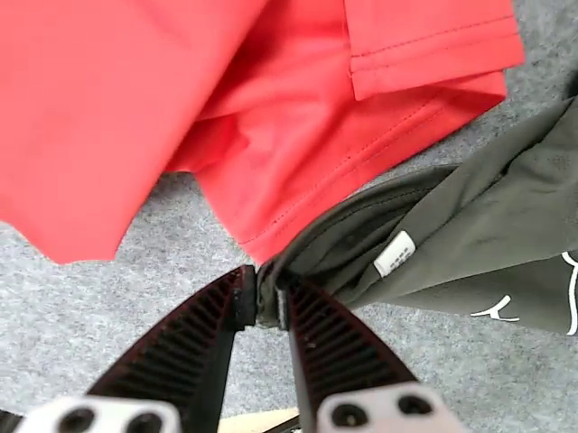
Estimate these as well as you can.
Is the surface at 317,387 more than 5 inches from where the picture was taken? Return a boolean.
false
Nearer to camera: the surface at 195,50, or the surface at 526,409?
Going with the surface at 195,50.
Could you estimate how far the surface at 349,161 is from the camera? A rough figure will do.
Close to 7 inches.
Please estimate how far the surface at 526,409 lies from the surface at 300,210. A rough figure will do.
9 inches or so.
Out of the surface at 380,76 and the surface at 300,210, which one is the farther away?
Looks like the surface at 300,210.
